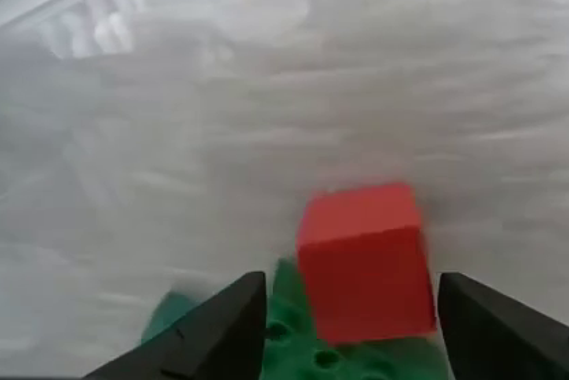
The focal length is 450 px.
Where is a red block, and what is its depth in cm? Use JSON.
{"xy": [364, 269], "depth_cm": 10.4}
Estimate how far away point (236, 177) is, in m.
0.14
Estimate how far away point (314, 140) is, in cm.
12.9
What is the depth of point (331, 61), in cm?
11.9
